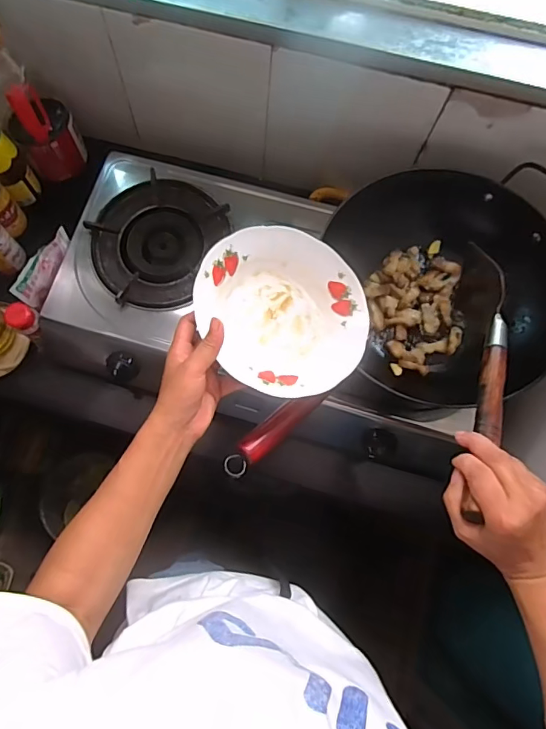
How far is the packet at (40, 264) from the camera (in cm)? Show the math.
Endpoints: (61, 227), (23, 303)
Physical size ≈ 13.6 cm
Size in the image = √((61 - 23)² + (303 - 227)²) = 85 px
Focal length ≈ 480 px
Distance = focal length × physical size / size in the image = 480 × 13.6 / 85 = 76.8 cm
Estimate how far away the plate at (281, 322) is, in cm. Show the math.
Endpoints: (193, 313), (369, 313)
Physical size ≈ 19.6 cm
Size in the image = 369 - 193 = 176 px
Distance = focal length × physical size / size in the image = 480 × 19.6 / 176 = 53.5 cm
